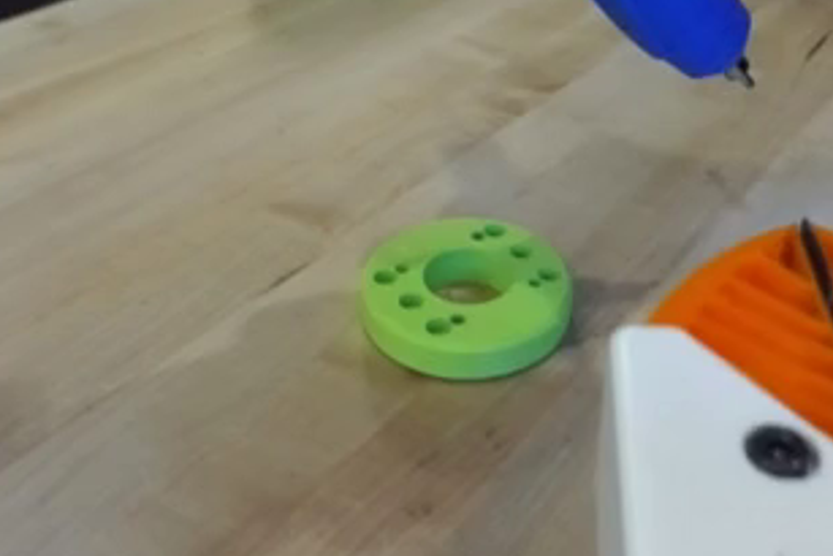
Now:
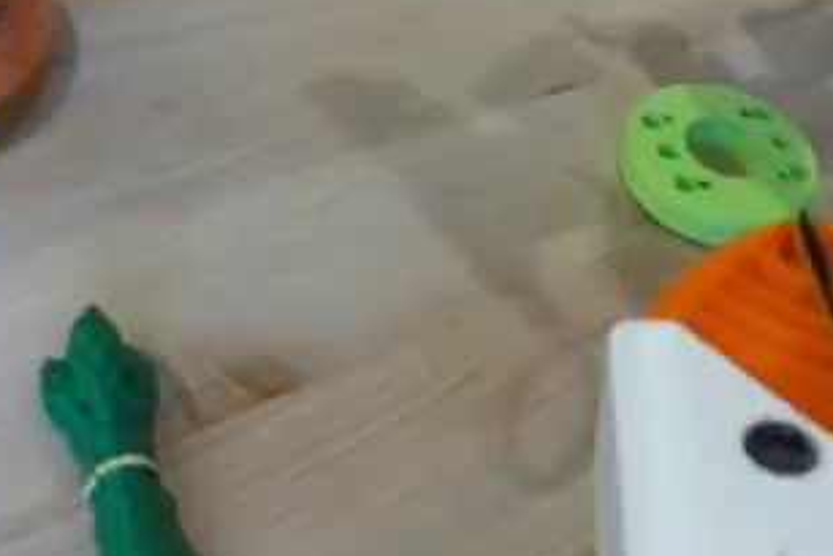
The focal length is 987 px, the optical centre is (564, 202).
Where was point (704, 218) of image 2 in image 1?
[470, 353]
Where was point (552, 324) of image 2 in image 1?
[338, 529]
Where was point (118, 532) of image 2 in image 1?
out of view
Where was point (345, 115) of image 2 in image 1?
[45, 388]
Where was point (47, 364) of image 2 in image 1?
out of view
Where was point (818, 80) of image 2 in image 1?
[539, 181]
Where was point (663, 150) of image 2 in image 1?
[406, 301]
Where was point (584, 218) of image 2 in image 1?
[346, 399]
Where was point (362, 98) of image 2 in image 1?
[61, 364]
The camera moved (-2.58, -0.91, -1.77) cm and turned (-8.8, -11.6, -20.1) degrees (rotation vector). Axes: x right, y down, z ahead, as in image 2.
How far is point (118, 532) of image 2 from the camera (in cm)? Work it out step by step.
In image 1: out of view, so can't triangulate
Estimated depth ≈ 27.4 cm
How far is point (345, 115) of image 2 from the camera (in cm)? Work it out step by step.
In image 1: (45, 388)
Lens distortion: small
With the camera's turn undone = (45, 388) rotated by (8.8, 11.6, 20.1) degrees = (273, 88)
Parallax in x = 273 - 345 = -72 px
Pixels from centre = 273 - 564 = -291 px
Depth = (focal length * move right - pixels from centre * move ahead) / parallax = (987 * (-2.58) - (-291) * (-1.77)) / (-72) = (-2546.46 - 515.07) / (-72) = -3061.53 / (-72) = 42.5 cm
